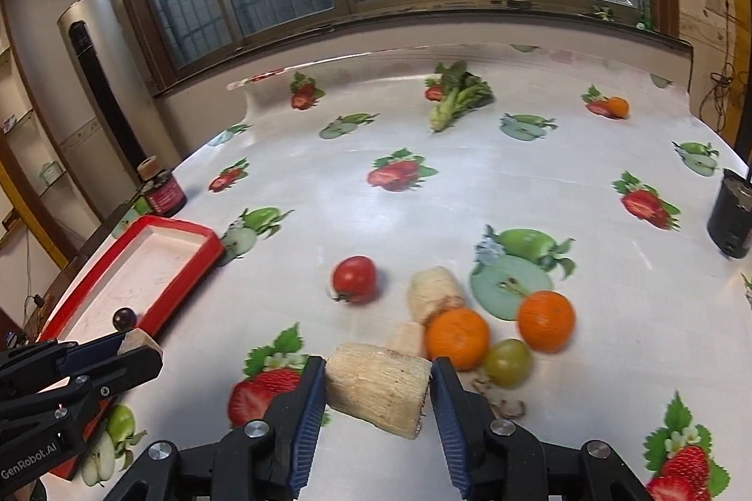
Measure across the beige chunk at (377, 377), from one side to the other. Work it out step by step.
True size ≈ 2.6 cm
Edges: (366, 420), (386, 348)
Size in the image = √((386 − 366)² + (420 − 348)²) = 75 px
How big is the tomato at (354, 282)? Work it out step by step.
True size ≈ 3.2 cm
Edges: (354, 256), (354, 303)
Size in the image = 303 − 256 = 47 px
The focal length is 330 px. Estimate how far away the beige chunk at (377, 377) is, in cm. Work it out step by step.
Depth = focal length × true size / size in the image = 330 × 2.6 / 75 = 11.4 cm
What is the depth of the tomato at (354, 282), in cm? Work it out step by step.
Depth = focal length × true size / size in the image = 330 × 3.2 / 47 = 22.5 cm
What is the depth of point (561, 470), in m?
0.061
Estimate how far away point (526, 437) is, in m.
0.070
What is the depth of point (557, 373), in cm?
17.0
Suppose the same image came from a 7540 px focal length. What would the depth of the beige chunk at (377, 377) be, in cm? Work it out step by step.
Depth = focal length × true size / size in the image = 7540 × 2.6 / 75 = 261.4 cm
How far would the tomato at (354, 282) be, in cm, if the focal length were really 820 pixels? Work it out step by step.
Depth = focal length × true size / size in the image = 820 × 3.2 / 47 = 55.8 cm
